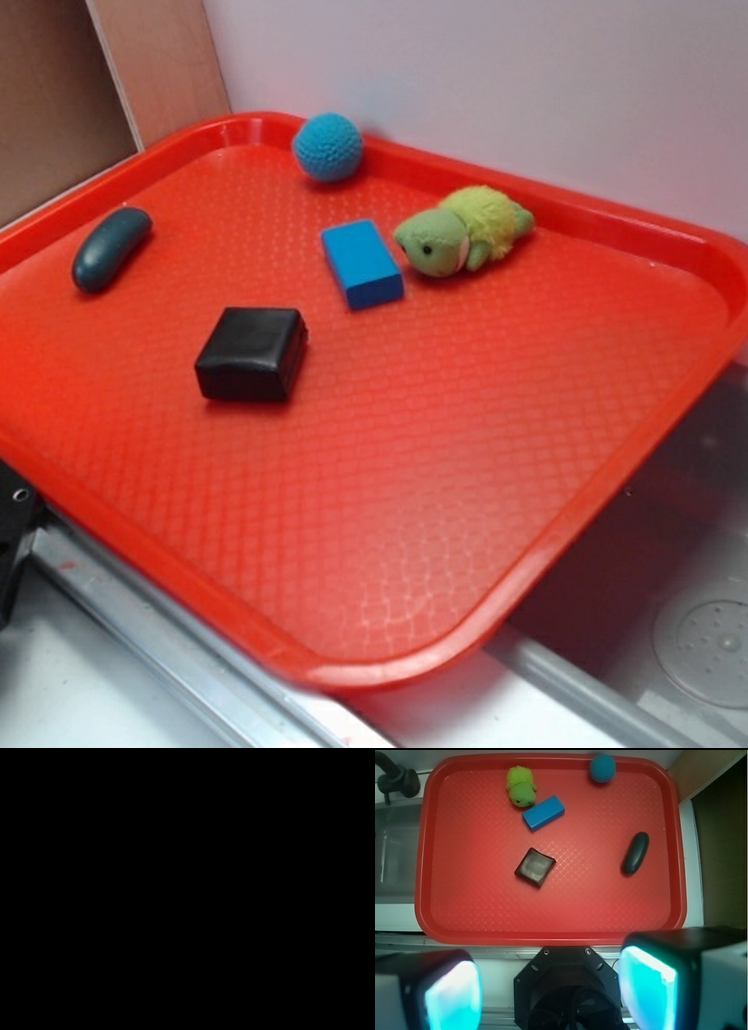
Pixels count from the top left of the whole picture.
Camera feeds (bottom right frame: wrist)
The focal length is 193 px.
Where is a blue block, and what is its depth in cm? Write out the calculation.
Position in the image: (543, 813)
Edge pixels: (526, 823), (561, 802)
Size in the image = √((561 − 526)² + (823 − 802)²) = 41 px
Actual size ≈ 6.2 cm
Depth = focal length × actual size / size in the image = 193 × 6.2 / 41 = 29.2 cm
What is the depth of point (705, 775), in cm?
24.4
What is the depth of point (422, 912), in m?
0.275
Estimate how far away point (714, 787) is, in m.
0.264
